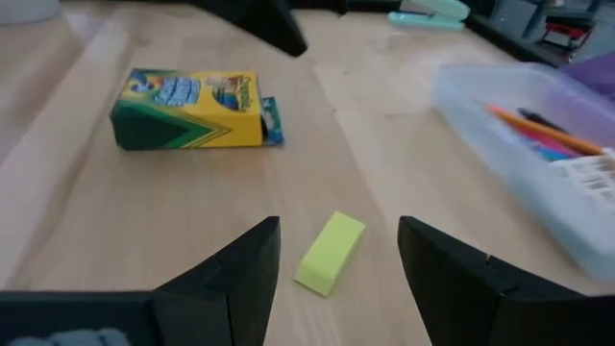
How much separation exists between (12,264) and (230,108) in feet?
0.472

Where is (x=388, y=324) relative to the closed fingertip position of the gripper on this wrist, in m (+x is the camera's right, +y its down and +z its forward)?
(0.027, 0.052, 0.037)

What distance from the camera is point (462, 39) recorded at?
0.466 meters

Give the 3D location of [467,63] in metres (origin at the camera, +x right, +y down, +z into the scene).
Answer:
(0.204, -0.142, 0.397)

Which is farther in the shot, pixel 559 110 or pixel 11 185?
pixel 559 110

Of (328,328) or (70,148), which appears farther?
(70,148)

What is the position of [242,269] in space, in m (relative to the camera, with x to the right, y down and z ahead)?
(-0.014, 0.020, 0.067)

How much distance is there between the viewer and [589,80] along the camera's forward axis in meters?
0.331

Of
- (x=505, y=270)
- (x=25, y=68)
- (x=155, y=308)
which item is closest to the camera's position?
(x=155, y=308)

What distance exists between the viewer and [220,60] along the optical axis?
0.331 m

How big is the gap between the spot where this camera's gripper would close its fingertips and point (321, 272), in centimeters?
5.7

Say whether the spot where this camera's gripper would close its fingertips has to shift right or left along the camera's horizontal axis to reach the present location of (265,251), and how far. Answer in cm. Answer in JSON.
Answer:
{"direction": "left", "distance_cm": 2.2}

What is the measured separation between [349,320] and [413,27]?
47.3 cm

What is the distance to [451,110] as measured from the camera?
27.4 centimetres

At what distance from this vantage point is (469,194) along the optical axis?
0.713ft

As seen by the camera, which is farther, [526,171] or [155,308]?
[526,171]

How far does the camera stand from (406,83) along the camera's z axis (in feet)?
1.106

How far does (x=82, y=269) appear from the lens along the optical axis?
150 mm

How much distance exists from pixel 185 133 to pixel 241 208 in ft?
0.232

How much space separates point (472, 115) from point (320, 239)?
0.545ft

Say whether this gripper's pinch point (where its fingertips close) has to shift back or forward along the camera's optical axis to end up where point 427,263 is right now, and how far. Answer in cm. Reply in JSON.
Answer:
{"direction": "back", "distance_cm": 2.5}

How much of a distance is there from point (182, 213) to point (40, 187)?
0.286 ft

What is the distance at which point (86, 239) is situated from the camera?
16.2 cm

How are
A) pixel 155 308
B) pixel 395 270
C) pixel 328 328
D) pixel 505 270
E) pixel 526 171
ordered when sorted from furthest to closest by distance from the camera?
pixel 526 171, pixel 395 270, pixel 328 328, pixel 505 270, pixel 155 308

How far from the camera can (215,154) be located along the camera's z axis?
0.727ft

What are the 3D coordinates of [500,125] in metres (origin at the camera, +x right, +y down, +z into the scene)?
(0.136, -0.035, 0.219)

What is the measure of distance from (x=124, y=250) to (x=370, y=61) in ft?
1.054
